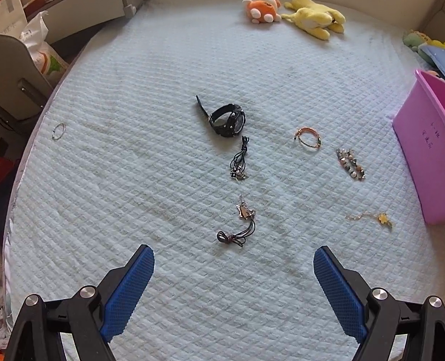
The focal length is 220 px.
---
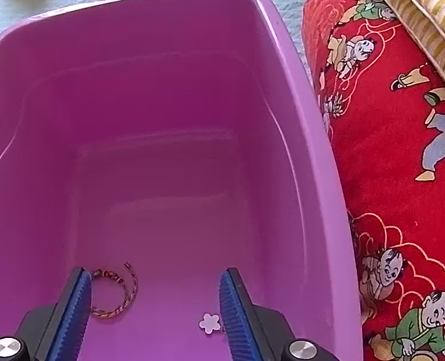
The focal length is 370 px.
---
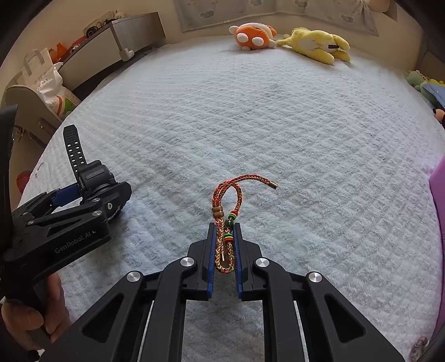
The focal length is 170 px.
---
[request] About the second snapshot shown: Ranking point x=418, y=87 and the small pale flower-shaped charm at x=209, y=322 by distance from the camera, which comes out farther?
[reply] the small pale flower-shaped charm at x=209, y=322
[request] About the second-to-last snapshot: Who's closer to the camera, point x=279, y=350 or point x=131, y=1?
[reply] point x=279, y=350
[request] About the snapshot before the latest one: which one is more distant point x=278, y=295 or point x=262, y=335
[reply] point x=278, y=295
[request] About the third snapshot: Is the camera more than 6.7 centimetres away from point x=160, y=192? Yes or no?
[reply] yes
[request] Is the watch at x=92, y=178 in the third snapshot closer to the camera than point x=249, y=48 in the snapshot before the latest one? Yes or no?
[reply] yes
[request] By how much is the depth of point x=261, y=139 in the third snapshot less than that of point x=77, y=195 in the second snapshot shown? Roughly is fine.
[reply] 21 centimetres
